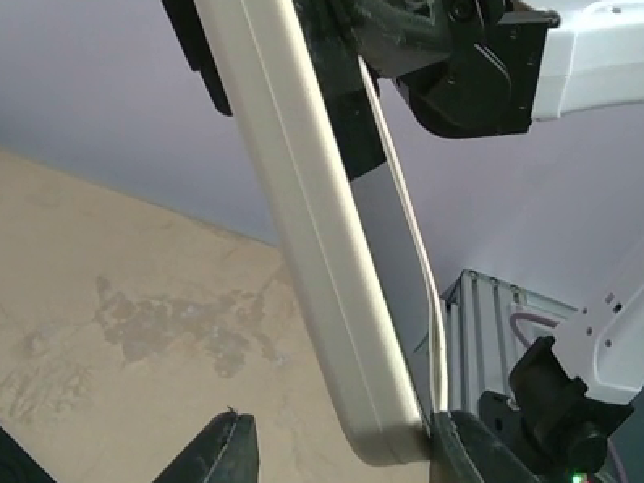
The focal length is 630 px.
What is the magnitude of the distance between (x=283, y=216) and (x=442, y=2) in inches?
5.12

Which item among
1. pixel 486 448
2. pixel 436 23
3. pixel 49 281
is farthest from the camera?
pixel 49 281

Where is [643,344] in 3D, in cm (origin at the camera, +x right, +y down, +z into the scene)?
(23.3, 7.5, 45.4)

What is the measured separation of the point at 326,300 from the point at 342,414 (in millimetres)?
17

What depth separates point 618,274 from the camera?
465 mm

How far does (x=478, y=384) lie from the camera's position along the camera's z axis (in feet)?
2.212

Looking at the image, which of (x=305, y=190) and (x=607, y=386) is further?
(x=607, y=386)

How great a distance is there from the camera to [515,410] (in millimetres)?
637

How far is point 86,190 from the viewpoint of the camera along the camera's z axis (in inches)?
29.48

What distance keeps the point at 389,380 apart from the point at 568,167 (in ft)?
2.409

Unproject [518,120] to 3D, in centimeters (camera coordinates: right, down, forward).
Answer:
(9.3, -5.7, 29.6)

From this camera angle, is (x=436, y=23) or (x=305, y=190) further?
(x=436, y=23)

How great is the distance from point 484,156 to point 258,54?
0.718m

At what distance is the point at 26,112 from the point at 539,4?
2.336 feet

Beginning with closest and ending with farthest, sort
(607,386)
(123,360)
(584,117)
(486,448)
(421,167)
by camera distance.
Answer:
(486,448), (607,386), (123,360), (584,117), (421,167)

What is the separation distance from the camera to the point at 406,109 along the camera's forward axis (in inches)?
29.31

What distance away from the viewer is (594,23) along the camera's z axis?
11.38 inches

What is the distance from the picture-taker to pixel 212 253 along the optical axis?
72.4cm

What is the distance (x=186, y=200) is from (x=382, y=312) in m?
0.786

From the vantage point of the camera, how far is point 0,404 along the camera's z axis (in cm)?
49.2

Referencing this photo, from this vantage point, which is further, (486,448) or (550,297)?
(550,297)

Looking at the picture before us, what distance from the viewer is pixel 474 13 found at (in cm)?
19.3

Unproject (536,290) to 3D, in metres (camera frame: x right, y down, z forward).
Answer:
(0.292, 0.067, 0.856)
